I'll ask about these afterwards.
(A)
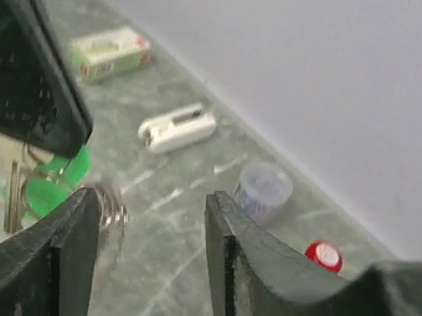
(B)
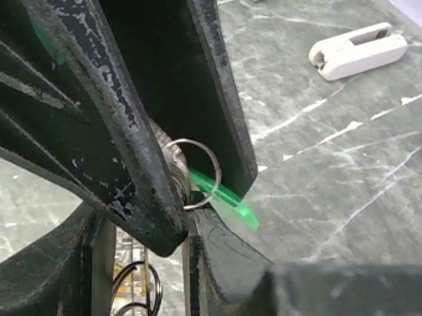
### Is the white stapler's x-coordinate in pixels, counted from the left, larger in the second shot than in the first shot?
yes

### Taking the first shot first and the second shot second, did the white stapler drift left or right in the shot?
right

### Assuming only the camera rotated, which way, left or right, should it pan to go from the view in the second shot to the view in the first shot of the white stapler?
right

